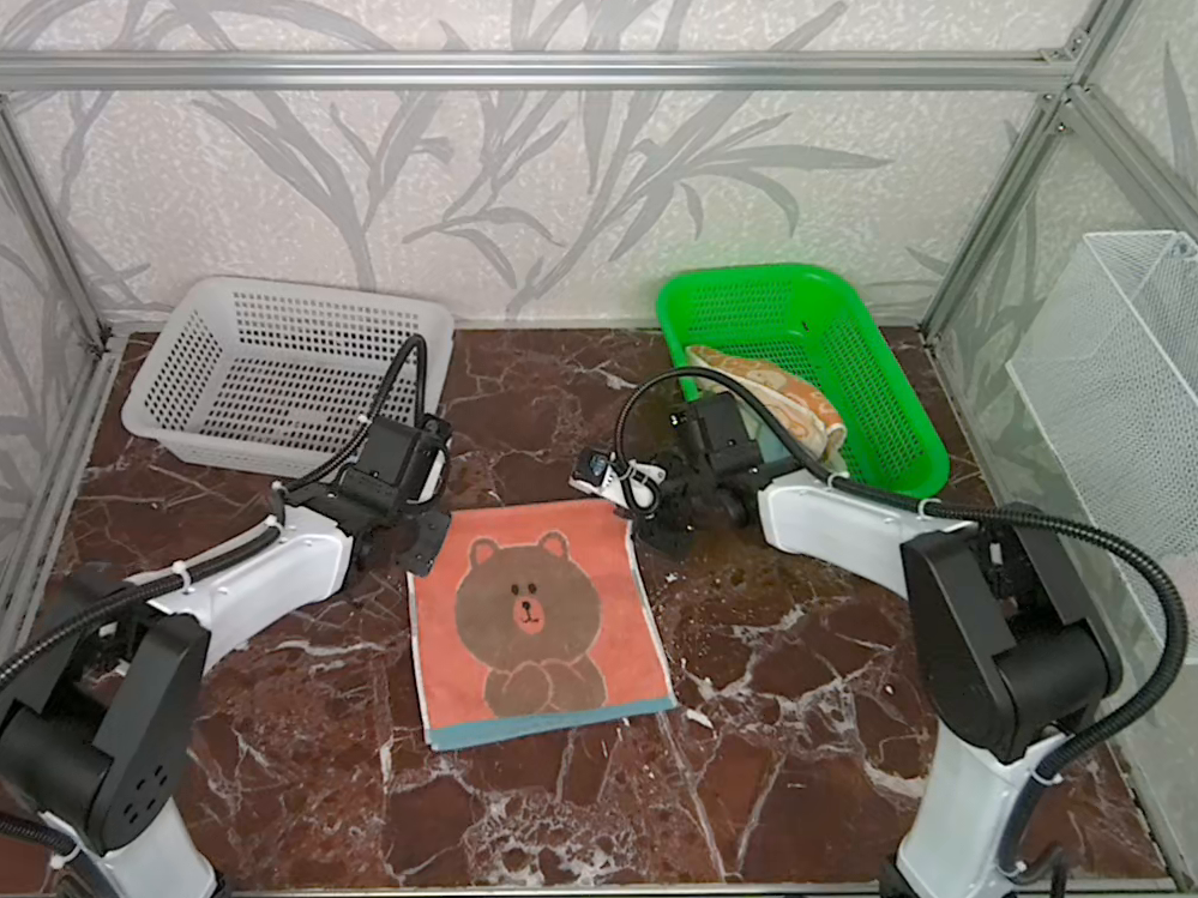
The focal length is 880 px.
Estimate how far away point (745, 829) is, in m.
0.825
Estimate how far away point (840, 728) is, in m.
0.884
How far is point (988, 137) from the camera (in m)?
1.060
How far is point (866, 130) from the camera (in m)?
1.056
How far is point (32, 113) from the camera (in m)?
1.018
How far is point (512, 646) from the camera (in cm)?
93.1
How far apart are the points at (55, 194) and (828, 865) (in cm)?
112.6
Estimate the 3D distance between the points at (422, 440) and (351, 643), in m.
0.304
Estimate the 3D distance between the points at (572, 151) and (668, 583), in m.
0.525
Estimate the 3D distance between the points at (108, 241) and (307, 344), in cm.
29.2
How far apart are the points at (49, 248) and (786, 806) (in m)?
1.063
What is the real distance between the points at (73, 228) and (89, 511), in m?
0.370
